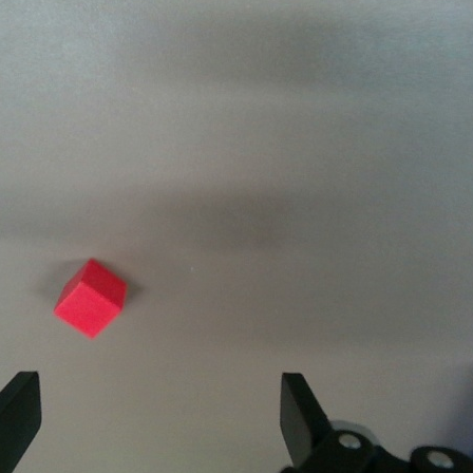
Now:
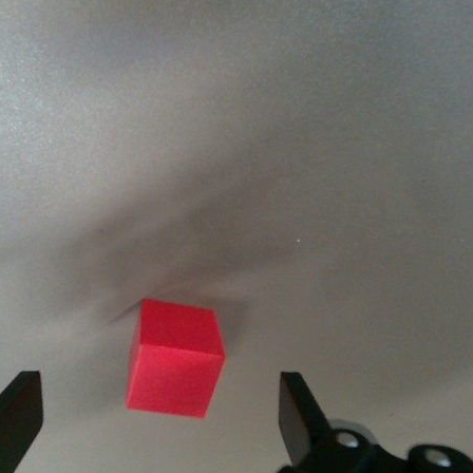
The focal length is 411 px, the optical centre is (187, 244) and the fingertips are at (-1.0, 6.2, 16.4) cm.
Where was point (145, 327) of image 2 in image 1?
[86, 275]
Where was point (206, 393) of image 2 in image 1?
[100, 326]
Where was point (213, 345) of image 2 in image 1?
[118, 302]
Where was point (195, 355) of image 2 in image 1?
[106, 302]
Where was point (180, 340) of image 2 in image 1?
[102, 291]
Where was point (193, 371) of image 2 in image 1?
[99, 310]
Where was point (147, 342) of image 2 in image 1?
[85, 283]
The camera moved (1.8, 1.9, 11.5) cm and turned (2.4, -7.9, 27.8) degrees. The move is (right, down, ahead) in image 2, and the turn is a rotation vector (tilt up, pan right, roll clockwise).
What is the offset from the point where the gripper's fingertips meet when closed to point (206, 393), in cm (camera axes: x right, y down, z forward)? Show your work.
Same point in image 1: (100, 326)
Lens distortion: small
Corrected for the turn = (100, 326) rotated by (-2.4, 7.9, -27.8) degrees = (207, 360)
Shift in y = 360 - 393 = -33 px
Pixels from centre = 360 - 244 = 116 px
Depth = (focal length * move down - pixels from centre * move ahead) / shift = (411 * 1.9 - 116 * 11.5) / (-33) = (780.9 - 1334) / (-33) = -553.1 / (-33) = 16.8 cm
Right of the camera = (x - centre x) * depth / focal length = (206 - 187) * 16.8 / 411 = 0.8 cm
Down from the camera = (y - centre y) * depth / focal length = (393 - 244) * 16.8 / 411 = 6.1 cm
From the fingertips = (right, down, depth) - fingertips = (0.8, 6.1, 16.8) - (-1.0, 6.2, 16.4) = (1.8, -0.1, 0.4) cm
Between the fingers? yes
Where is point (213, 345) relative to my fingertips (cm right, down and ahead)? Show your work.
Same point in image 1: (118, 302)
Lens distortion: too large to triangulate
Estimated depth ≈ 17.0 cm
Right of the camera = (x - centre x) * depth / focal length = (213 - 187) * 17.0 / 411 = 1.1 cm
Down from the camera = (y - centre y) * depth / focal length = (345 - 244) * 17.0 / 411 = 4.2 cm
From the fingertips = (right, down, depth) - fingertips = (1.1, 4.2, 17.0) - (-1.0, 6.2, 16.4) = (2.1, -2.0, 0.6) cm
Between the fingers? no
